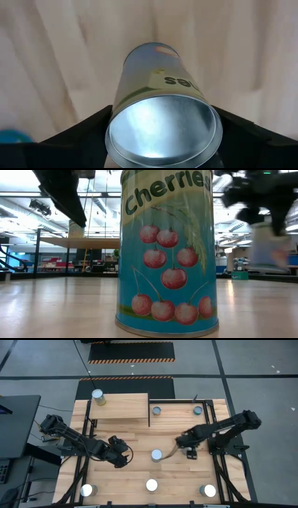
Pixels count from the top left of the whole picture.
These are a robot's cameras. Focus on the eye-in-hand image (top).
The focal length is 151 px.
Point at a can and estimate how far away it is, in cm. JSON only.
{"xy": [160, 107], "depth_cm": 9.2}
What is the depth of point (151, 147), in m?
0.097
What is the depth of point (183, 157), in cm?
9.9
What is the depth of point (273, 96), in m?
0.227
